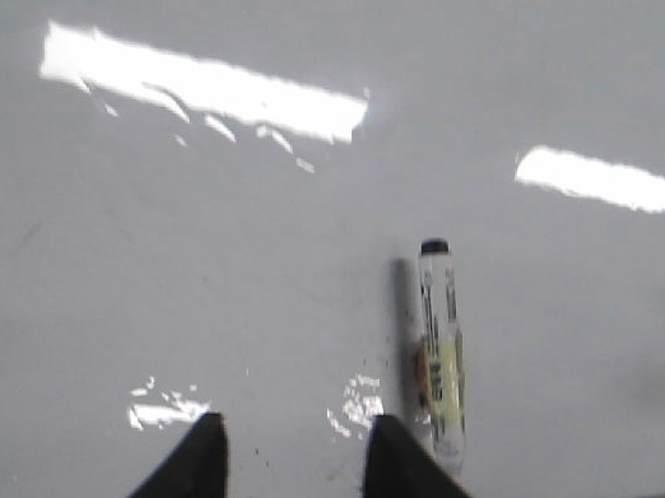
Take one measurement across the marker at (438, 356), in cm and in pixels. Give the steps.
Real span ~ 1.9 cm
Edge pixels: (422, 357), (461, 355)
Apparent span = sqrt((461 - 422)**2 + (357 - 355)**2) = 39 px
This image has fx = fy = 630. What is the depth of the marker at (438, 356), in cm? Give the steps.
Distance from the camera = focal length * real span / apparent span = 630 * 1.9 / 39 = 30.7 cm
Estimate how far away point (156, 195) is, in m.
0.263
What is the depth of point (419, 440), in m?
0.325
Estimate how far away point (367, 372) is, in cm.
31.1
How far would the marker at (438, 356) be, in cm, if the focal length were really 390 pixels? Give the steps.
Distance from the camera = focal length * real span / apparent span = 390 * 1.9 / 39 = 19.0 cm
